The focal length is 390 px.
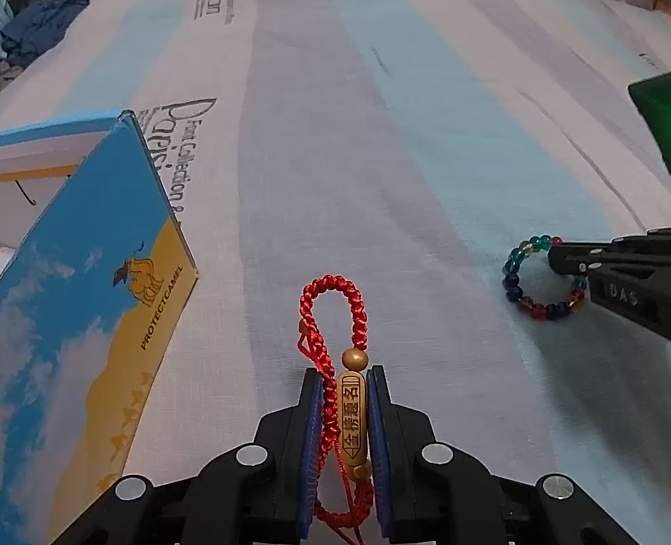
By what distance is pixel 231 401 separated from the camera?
0.187 m

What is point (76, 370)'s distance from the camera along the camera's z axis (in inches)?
5.07

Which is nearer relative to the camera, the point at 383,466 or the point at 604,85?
the point at 383,466

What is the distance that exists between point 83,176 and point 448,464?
0.147 meters

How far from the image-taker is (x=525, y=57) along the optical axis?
507 millimetres

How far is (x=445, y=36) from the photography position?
52.5cm

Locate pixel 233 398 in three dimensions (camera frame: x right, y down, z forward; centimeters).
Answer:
(-5.2, 6.3, 18.8)

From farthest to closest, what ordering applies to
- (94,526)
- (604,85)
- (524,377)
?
(604,85), (524,377), (94,526)

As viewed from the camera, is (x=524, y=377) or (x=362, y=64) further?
(x=362, y=64)

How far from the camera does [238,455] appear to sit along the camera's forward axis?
0.244 ft

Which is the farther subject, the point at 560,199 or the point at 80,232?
the point at 560,199

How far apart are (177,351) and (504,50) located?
0.619 m

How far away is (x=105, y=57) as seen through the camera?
1.721 feet

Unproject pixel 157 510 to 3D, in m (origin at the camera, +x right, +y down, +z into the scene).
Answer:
(-0.036, 0.047, 0.063)

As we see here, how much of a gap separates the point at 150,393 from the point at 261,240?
121mm

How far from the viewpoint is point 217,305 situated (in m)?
0.223

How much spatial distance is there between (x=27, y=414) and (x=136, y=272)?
86 millimetres

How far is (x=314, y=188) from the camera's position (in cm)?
29.0

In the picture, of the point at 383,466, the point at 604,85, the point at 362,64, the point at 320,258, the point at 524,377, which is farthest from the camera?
the point at 604,85

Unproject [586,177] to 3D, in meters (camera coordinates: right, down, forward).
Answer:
(0.238, -0.093, 0.312)

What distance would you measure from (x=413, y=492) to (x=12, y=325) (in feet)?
0.412

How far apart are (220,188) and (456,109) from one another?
256mm

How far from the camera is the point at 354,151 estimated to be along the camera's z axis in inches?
12.68
